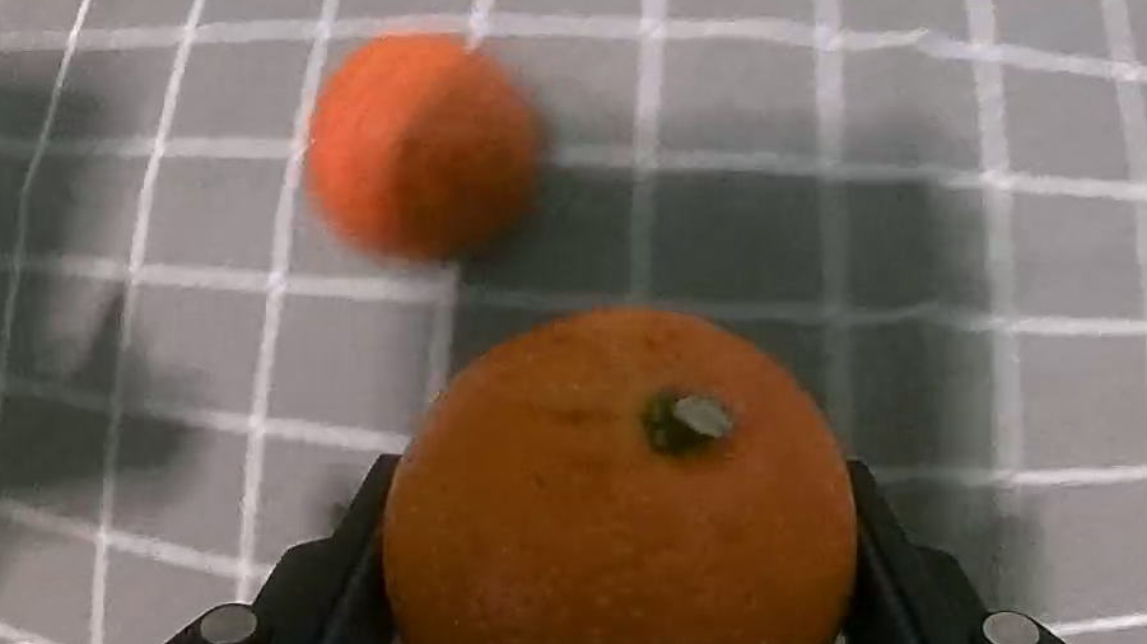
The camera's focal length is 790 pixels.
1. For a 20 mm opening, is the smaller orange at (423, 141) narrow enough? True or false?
false
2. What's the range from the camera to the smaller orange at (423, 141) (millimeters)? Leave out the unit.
131
